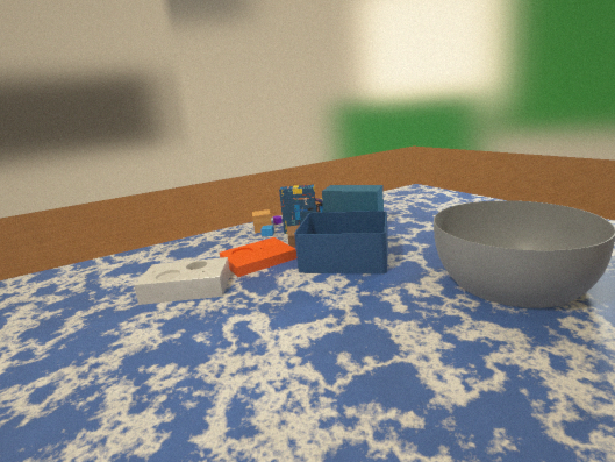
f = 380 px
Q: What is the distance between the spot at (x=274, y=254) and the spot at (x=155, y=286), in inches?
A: 8
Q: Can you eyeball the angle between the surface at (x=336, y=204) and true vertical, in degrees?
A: 0
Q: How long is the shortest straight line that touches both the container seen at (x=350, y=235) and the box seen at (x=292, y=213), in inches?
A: 3
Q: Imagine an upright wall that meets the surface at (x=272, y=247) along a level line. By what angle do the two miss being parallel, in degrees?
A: 90
